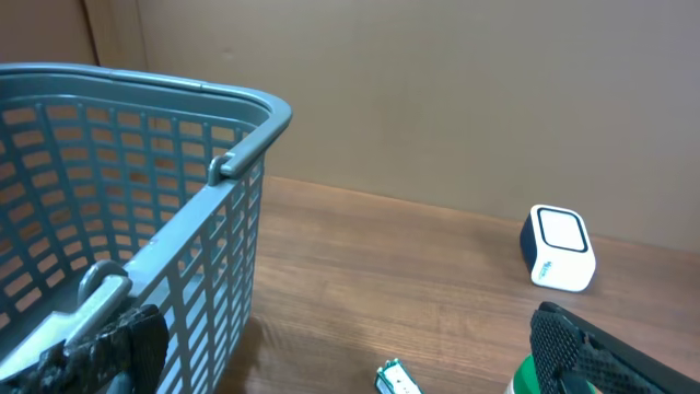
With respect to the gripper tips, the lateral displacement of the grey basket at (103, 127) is 26.4 centimeters left.
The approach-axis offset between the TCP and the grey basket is 29.7 centimeters.
